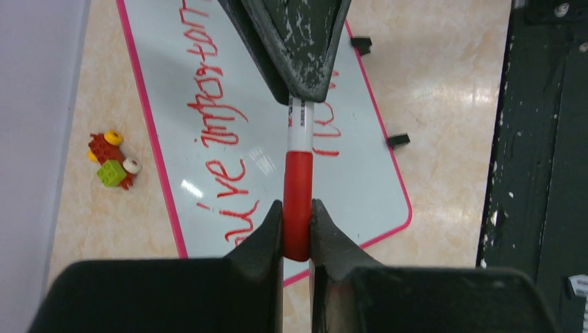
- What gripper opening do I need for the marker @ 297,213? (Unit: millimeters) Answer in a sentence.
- A grasp on the marker @ 297,213 requires a jaw opening of about 11 mm.
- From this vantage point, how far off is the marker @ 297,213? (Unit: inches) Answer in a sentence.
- Relative to the camera, the marker @ 297,213 sits at a depth of 4.6 in.
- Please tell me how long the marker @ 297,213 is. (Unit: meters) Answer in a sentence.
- Along its longest axis, the marker @ 297,213 measures 0.062 m.
